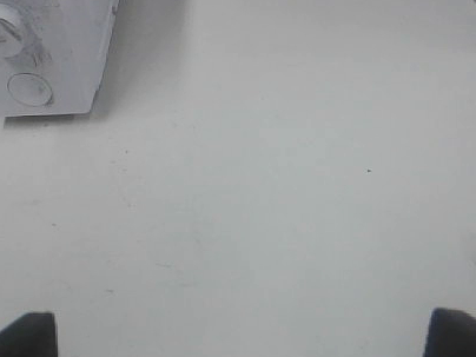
1. In a top-bottom mirrored copy of this photo, which side shows the round white dial, right or left?
Left
2. Turning the camera which way, left or right, would succeed in moving the round white dial toward the centre of the frame?
Left
